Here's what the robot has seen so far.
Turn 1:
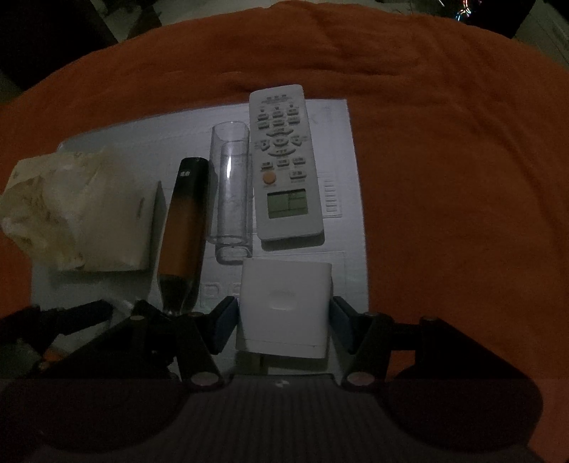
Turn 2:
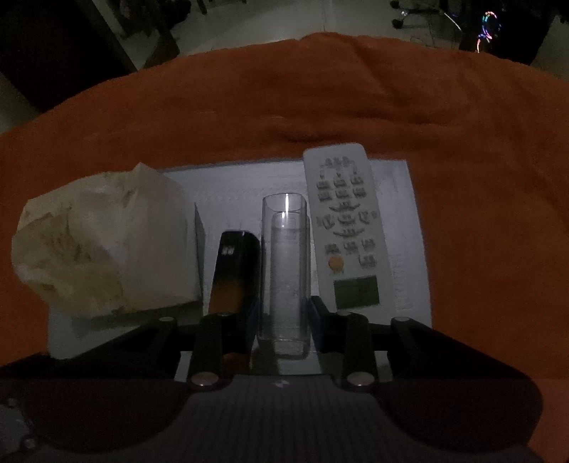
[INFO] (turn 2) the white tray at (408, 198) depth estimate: 7.8 inches.
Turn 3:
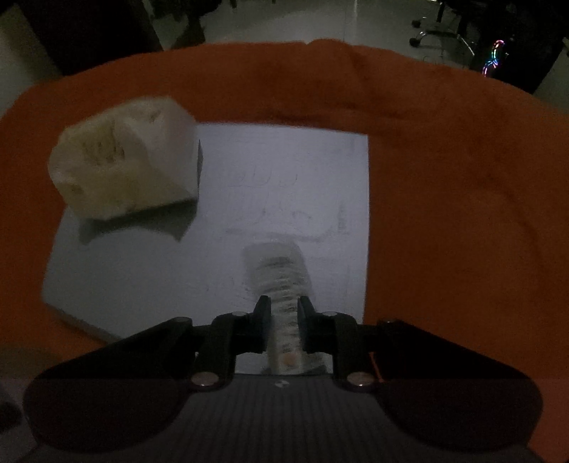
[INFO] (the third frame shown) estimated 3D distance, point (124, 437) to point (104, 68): 29.9 inches.
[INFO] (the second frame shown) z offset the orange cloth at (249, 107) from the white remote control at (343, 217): 4.3 inches.
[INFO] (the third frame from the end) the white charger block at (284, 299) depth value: 5.3 inches.
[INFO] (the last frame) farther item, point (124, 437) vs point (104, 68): Point (104, 68).
